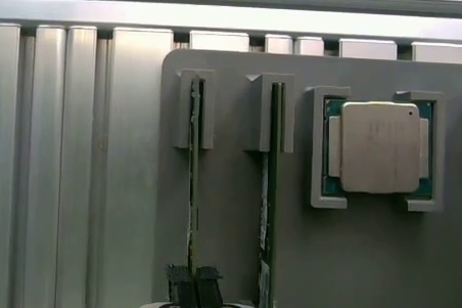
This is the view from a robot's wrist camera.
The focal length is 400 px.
Input: Can I get the width of the square silver processor in cm?
Output: 4.4 cm
